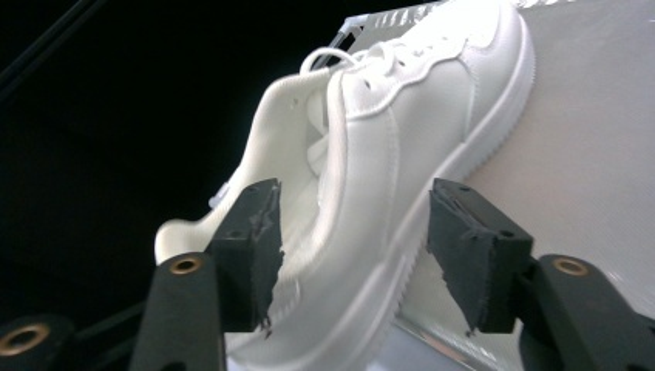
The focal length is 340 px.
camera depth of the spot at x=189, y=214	1245 millimeters.
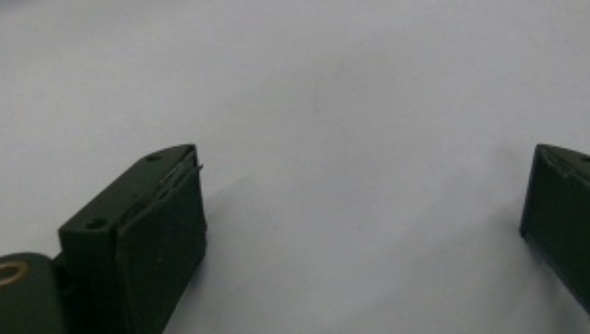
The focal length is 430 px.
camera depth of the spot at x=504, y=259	100 millimeters.
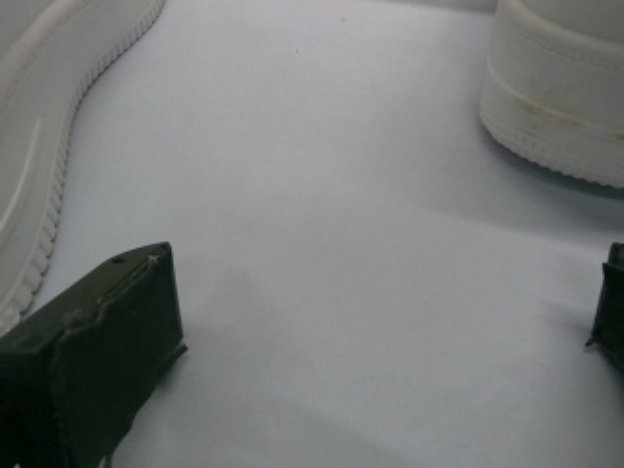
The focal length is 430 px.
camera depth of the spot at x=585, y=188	122 millimeters.
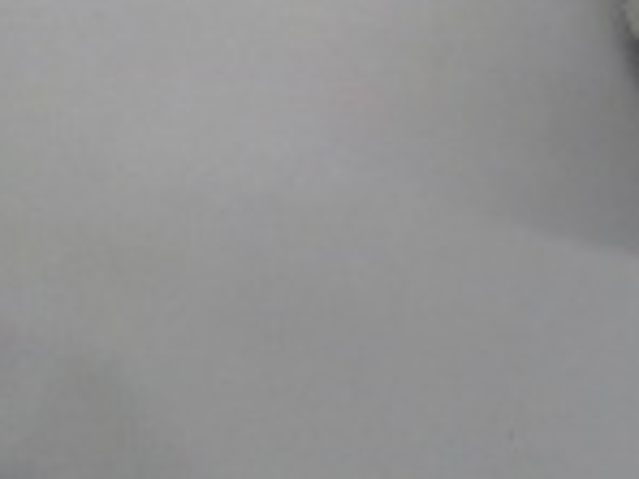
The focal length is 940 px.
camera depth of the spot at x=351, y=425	104 millimeters.
